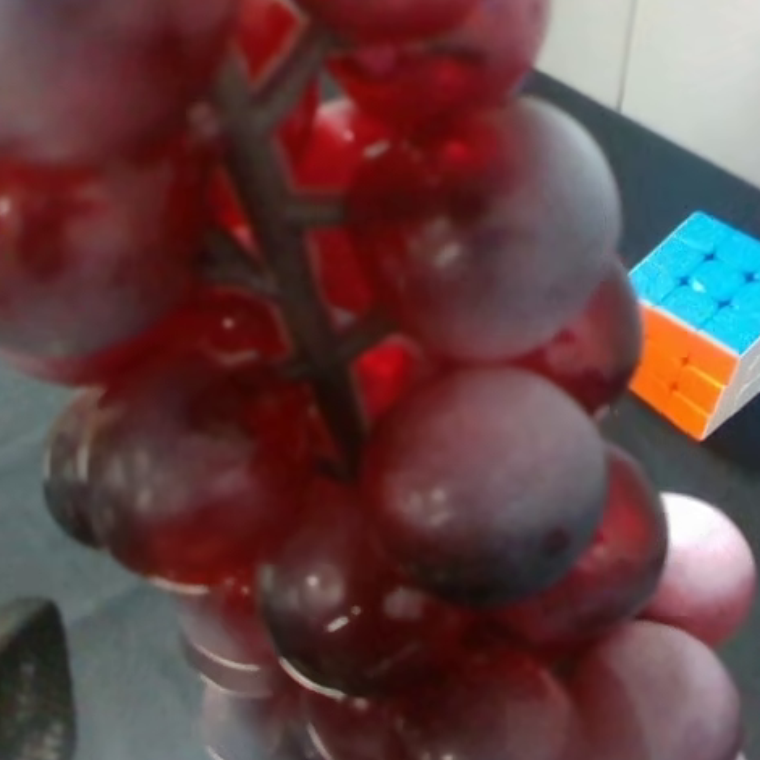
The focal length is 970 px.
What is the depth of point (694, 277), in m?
0.345
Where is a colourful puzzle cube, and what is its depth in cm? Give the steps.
Position in the image: (723, 301)
Endpoints: (661, 413), (751, 237)
Span in the image = √((751 - 661)² + (413 - 237)²) = 198 px
Real span ≈ 7.2 cm
Distance = focal length · real span / span in the image = 970 · 7.2 / 198 = 35.3 cm
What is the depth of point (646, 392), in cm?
37.6
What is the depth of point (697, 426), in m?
0.363
